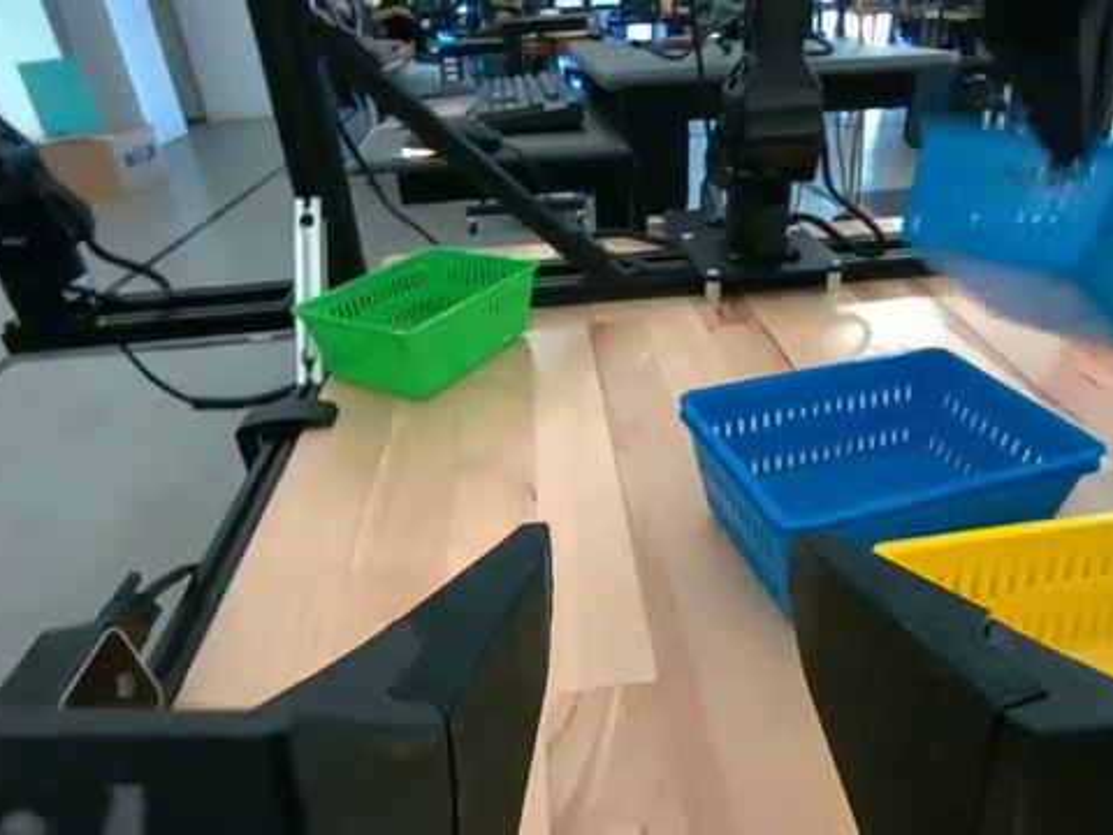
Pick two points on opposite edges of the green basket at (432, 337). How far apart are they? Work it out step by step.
Actual span ≈ 16.3 cm
Opposite edges: (328, 367), (535, 272)
Apparent span = √((535 - 328)² + (367 - 272)²) = 228 px
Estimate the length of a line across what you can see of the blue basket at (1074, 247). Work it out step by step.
Actual span ≈ 7.2 cm
Opposite edges: (1043, 327), (1078, 168)
Apparent span = √((1078 - 1043)² + (327 - 168)²) = 163 px
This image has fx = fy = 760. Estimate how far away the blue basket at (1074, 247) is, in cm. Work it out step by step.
Depth = focal length · actual span / apparent span = 760 · 7.2 / 163 = 33.6 cm
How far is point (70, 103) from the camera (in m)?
4.492
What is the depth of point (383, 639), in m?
0.070
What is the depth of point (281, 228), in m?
3.572
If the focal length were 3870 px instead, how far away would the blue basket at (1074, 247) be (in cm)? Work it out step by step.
Depth = focal length · actual span / apparent span = 3870 · 7.2 / 163 = 170.9 cm
